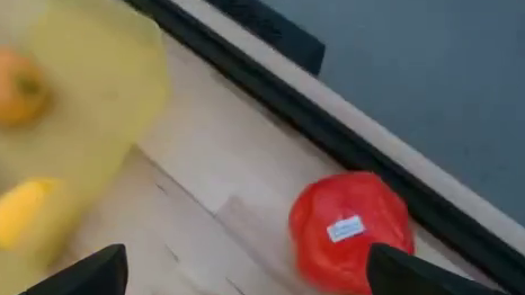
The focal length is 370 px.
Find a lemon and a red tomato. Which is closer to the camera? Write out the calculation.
Lemon: pixel (18, 206), depth: about 26.6 cm
Red tomato: pixel (348, 208), depth: about 21.9 cm
Comparison: 21.9 < 26.6
Closer: red tomato
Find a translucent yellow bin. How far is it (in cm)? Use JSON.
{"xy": [92, 44], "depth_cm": 34.3}
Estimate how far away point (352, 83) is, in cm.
118.7
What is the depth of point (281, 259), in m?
0.28
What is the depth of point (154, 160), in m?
0.31
